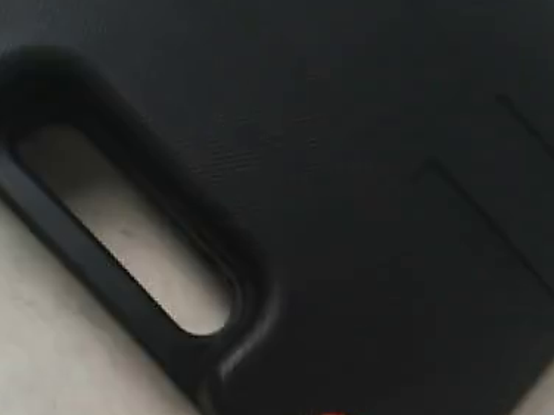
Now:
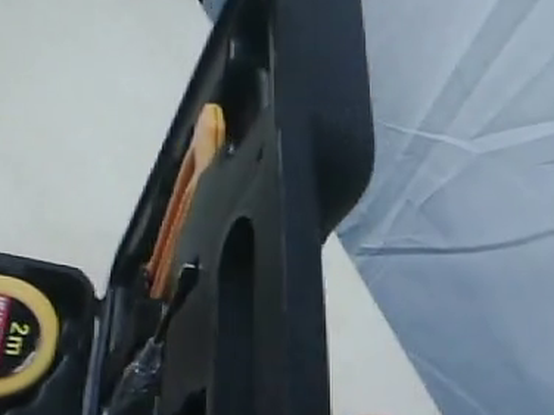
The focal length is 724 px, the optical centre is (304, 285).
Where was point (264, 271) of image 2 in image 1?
moved
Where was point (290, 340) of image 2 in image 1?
moved
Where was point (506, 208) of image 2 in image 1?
out of view
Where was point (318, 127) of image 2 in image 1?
moved
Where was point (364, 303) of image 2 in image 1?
out of view
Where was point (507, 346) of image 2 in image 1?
out of view
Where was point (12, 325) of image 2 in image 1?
out of view
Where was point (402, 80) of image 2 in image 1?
out of view
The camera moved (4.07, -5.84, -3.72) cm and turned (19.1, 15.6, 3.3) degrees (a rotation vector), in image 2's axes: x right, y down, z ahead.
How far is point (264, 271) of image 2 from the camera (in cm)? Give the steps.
Same point in image 1: it moved, so can't triangulate
Depth by eye ≈ 12.1 cm
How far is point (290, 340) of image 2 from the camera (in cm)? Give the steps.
Same point in image 1: it moved, so can't triangulate
Depth by eye ≈ 10.8 cm
